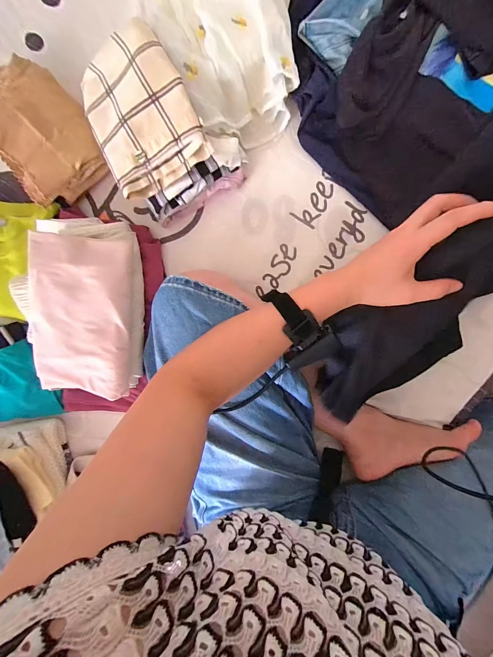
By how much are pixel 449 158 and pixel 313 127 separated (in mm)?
209

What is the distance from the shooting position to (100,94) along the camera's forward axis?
0.39m

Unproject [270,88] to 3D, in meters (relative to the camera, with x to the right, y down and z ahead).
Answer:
(0.034, -0.331, 0.391)

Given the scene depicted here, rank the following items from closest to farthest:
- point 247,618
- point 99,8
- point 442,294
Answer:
1. point 247,618
2. point 442,294
3. point 99,8

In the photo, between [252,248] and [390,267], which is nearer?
[390,267]

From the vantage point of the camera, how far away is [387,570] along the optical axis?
0.26 metres

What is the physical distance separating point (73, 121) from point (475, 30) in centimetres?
58.8

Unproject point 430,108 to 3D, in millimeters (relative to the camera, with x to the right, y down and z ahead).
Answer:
(257, -306, 395)

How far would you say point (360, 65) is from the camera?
367 mm

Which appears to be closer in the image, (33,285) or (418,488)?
(33,285)

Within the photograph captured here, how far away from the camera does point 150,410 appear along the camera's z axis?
0.27m

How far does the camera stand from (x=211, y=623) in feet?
0.47

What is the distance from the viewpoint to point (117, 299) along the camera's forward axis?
15.22 inches

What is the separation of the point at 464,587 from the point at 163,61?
81.4 cm

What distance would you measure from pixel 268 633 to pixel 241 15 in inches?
24.81

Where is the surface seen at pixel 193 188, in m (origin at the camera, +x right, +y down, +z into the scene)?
(-0.074, -0.197, 0.400)

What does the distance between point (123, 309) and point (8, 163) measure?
11.73 inches

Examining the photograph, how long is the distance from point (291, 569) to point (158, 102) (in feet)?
1.64

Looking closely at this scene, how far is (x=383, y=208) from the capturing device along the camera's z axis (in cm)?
43.2

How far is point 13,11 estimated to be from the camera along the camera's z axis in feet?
1.49

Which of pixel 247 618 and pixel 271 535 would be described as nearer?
pixel 247 618

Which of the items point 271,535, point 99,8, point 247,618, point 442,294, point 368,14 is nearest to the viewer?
point 247,618

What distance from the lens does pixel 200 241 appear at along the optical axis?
1.504ft
